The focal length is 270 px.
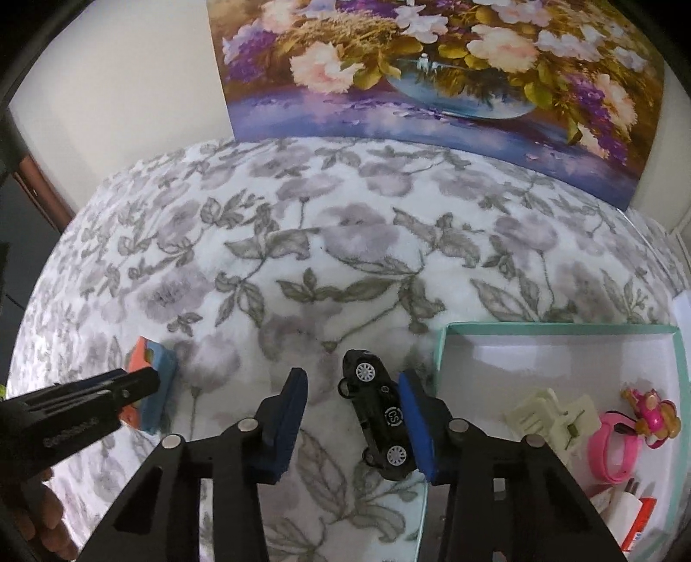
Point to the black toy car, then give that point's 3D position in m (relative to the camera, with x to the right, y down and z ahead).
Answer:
(380,415), at (0.015, 0.054, 0.121)

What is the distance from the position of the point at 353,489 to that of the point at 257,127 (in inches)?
16.29

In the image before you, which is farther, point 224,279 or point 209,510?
point 224,279

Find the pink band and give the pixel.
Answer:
[613, 450]

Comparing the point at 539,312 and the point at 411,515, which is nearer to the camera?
the point at 411,515

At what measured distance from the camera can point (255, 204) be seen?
0.240 m

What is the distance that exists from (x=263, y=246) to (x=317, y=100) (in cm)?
21.2

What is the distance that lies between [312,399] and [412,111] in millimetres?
306

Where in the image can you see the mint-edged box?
[441,355]

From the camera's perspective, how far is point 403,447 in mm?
111

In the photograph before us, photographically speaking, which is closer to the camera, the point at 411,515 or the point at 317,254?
the point at 411,515

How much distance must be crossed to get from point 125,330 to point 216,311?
115mm

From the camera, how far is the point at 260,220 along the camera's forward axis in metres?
0.227

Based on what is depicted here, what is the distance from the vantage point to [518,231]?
0.197m

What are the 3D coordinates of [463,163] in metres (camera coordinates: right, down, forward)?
(0.126, -0.156, 0.245)

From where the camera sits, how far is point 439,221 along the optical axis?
0.207 metres

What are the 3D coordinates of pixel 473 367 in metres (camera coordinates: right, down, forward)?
(0.077, 0.039, 0.149)

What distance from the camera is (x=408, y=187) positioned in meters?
0.229

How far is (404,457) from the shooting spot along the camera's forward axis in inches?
4.27

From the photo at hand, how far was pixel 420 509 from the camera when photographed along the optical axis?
4.58 inches
